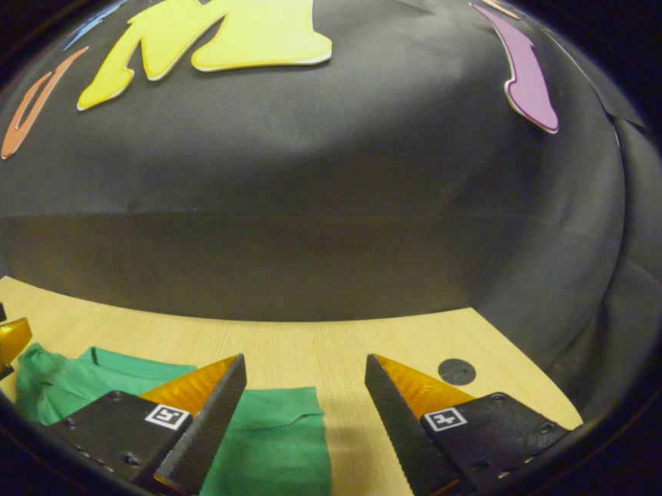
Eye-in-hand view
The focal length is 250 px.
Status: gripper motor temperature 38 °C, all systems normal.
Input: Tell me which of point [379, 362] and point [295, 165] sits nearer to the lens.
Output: Point [379, 362].
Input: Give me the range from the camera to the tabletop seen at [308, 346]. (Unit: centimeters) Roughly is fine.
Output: 28 centimetres.
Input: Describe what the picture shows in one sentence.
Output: A wide-angle view shows black and orange gripper fingers over a pale wooden table with a green cloth on it, in front of a black backdrop decorated with colourful cut-out shapes.
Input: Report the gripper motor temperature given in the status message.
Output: 38 °C
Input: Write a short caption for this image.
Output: Gripper above a green cloth on a table
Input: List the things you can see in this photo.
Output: A green cloth, a pale wooden tabletop, black and orange gripper fingers with square markers, a dark round disc on the table, and a black backdrop with colourful letter-like shapes.
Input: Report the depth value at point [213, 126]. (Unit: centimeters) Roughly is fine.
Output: 17 centimetres.
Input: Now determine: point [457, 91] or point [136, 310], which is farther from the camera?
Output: Point [136, 310].
